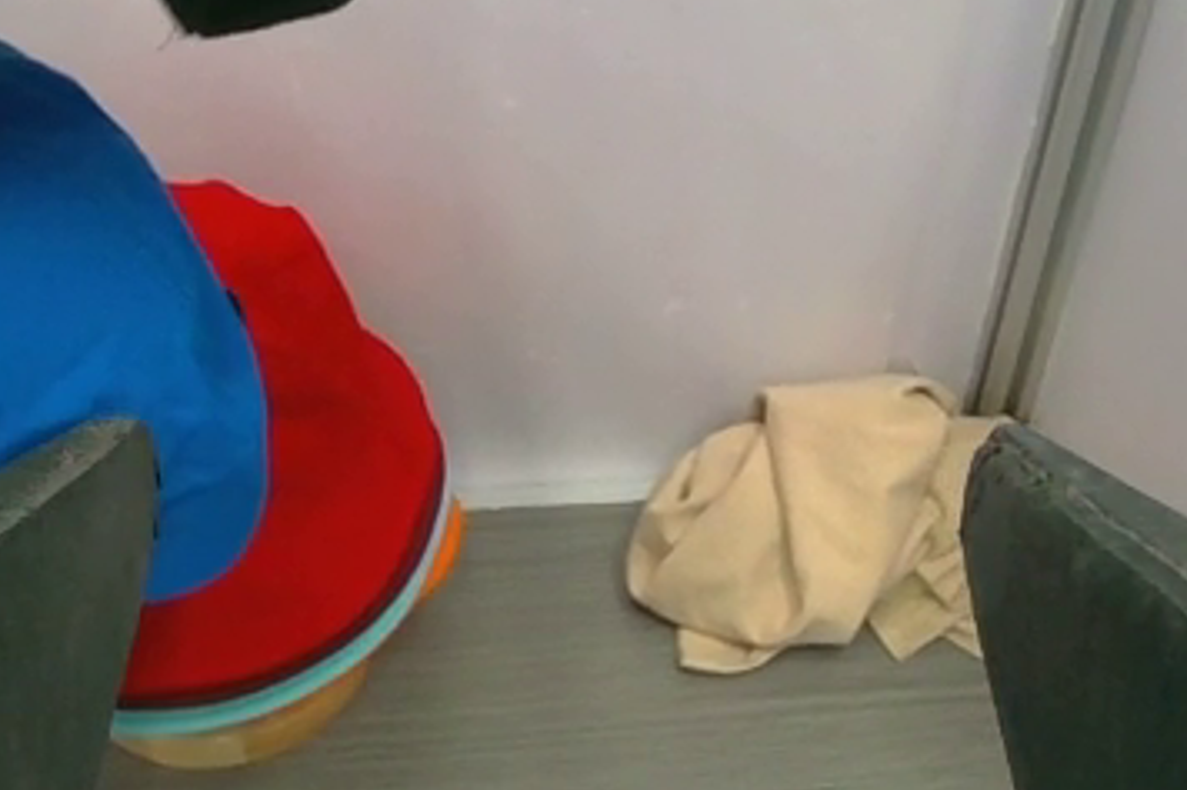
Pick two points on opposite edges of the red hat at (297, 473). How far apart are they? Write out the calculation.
Physical size ≈ 18.6 cm
Opposite edges: (274, 684), (323, 247)
Apparent size = √((323 − 274)² + (684 − 247)²) = 440 px
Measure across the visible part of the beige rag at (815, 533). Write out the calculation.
Physical size ≈ 13.5 cm
Opposite edges: (803, 386), (825, 645)
Apparent size = √((825 − 803)² + (645 − 386)²) = 260 px
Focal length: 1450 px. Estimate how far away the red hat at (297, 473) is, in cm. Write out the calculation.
Depth = focal length × physical size ÷ apparent size = 1450 × 18.6 ÷ 440 = 61.3 cm
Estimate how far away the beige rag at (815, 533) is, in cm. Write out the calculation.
Depth = focal length × physical size ÷ apparent size = 1450 × 13.5 ÷ 260 = 75.3 cm
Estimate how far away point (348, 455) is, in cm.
62.8
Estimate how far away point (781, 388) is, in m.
0.789
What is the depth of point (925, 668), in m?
0.756
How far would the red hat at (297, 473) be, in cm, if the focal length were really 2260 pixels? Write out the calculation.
Depth = focal length × physical size ÷ apparent size = 2260 × 18.6 ÷ 440 = 95.5 cm
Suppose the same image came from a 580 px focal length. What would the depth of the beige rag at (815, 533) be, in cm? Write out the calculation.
Depth = focal length × physical size ÷ apparent size = 580 × 13.5 ÷ 260 = 30.1 cm
